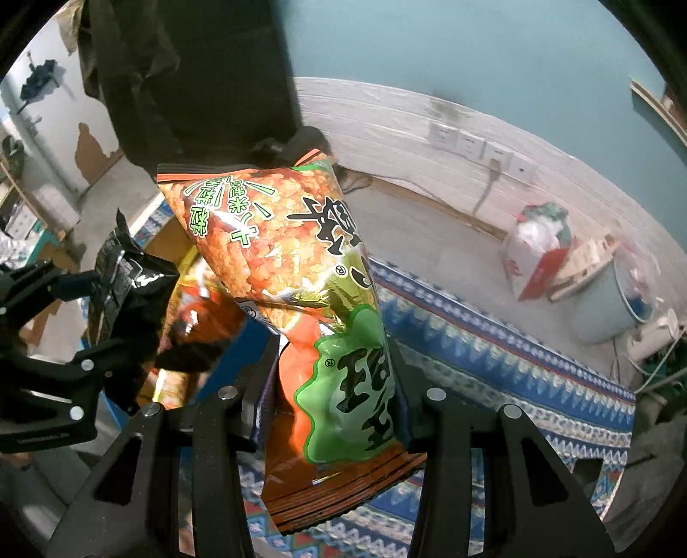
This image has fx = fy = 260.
Please verify whether the lens is less than 0.5 metres from the point at [515, 340].
A) Yes
B) No
A)
Estimate the camera's range to the point at [509, 141].
A) 0.534 metres
B) 0.346 metres
A)
So how far is the point at [515, 340] from the point at [402, 161]?
A) 1.330 metres
B) 0.726 metres
B)
